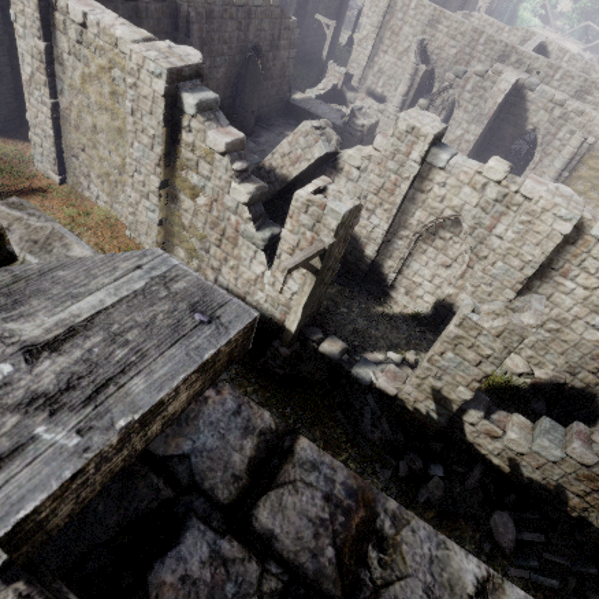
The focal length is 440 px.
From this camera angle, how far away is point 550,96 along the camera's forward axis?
72.7 ft

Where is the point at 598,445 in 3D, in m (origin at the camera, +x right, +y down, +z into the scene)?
(6.69, 3.25, 9.39)

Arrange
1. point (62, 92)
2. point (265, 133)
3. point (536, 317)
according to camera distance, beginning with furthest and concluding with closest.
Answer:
point (265, 133), point (62, 92), point (536, 317)

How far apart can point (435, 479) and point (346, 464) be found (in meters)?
2.24

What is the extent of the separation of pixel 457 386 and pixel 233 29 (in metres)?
16.8

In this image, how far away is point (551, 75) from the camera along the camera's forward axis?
2486 cm

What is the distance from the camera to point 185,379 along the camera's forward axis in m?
0.95

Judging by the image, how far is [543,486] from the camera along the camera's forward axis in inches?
417

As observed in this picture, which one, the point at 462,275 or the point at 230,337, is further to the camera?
the point at 462,275

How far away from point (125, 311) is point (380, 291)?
52.0 feet

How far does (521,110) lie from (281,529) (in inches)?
1083

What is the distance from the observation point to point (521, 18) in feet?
194

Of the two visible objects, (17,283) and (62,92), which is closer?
(17,283)

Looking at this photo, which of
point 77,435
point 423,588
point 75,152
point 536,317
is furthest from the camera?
point 75,152

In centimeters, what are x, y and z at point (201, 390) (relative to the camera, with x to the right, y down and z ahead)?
(-23, 22, 106)

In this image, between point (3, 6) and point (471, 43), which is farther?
point (471, 43)

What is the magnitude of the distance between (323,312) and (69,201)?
30.7 feet

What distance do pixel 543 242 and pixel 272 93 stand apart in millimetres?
16672

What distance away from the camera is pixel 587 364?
1356 centimetres

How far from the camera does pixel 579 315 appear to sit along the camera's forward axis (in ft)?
42.5

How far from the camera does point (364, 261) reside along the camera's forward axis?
52.9 feet

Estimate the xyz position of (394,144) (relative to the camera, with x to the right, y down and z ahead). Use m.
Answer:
(2.97, -4.82, 13.32)

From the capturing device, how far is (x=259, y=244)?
12015mm
